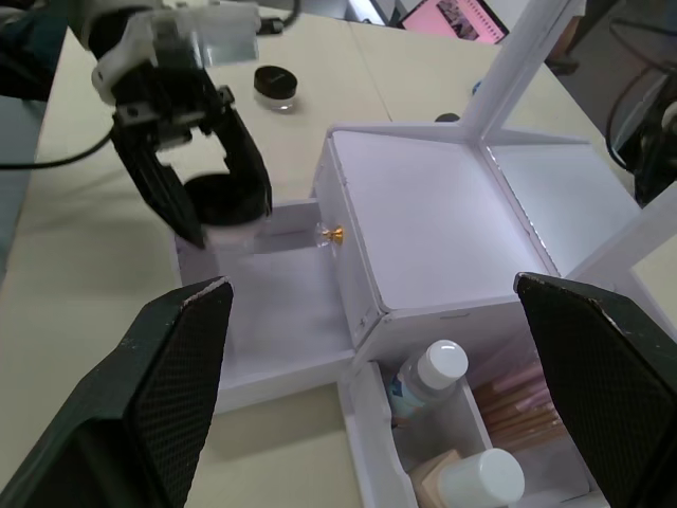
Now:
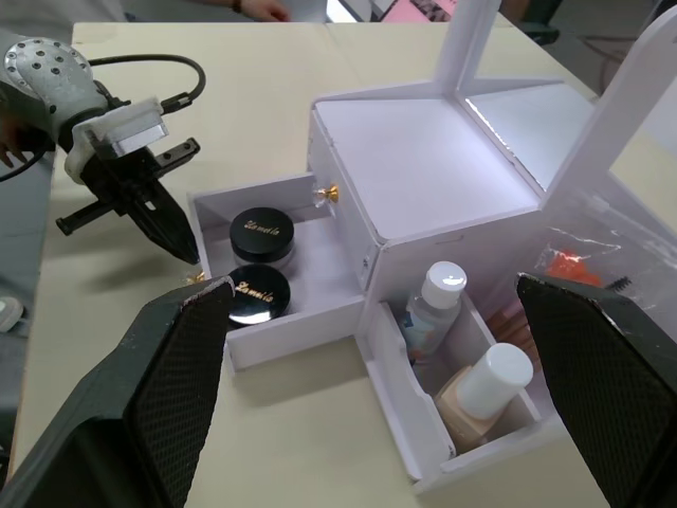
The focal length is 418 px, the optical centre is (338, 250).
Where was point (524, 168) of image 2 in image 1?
[540, 242]
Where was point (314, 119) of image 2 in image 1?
[328, 148]
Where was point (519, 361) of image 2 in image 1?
[511, 472]
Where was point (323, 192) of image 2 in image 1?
[327, 233]
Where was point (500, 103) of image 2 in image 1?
[524, 159]
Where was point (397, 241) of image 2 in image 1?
[401, 314]
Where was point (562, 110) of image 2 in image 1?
[585, 177]
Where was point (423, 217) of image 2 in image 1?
[431, 287]
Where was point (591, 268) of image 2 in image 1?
hidden
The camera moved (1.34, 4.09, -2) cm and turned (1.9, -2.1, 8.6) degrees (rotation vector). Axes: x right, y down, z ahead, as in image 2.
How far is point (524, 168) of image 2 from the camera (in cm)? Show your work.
Same point in image 1: (540, 242)
Lens distortion: small
With the camera's turn undone = (540, 242) rotated by (-1.9, 2.1, -8.6) degrees = (556, 224)
Parallax in y = 224 - 168 = 56 px
Pixels from centre = 224 - 250 = -26 px
Depth = (focal length · move down - pixels from centre · move ahead) / parallax = (418 · 4.09 - (-26) · (-2)) / 56 = (1709.62 - 52) / 56 = 1657.62 / 56 = 29.6 cm
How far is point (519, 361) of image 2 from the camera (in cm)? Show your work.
Same point in image 1: (511, 472)
Lens distortion: small
With the camera's turn undone = (511, 472) rotated by (-1.9, 2.1, -8.6) degrees = (566, 463)
Parallax in y = 463 - 361 = 102 px
Pixels from centre = 463 - 250 = 213 px
Depth = (focal length · move down - pixels from centre · move ahead) / parallax = (418 · 4.09 - 213 · (-2)) / 102 = (1709.62 - (-426)) / 102 = 2135.62 / 102 = 20.9 cm
